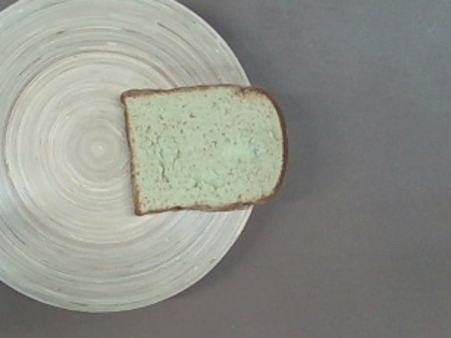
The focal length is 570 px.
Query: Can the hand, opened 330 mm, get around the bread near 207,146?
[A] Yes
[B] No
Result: A
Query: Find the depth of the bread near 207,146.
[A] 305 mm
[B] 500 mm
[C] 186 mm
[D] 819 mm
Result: B
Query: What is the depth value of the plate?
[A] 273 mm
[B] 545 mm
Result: B
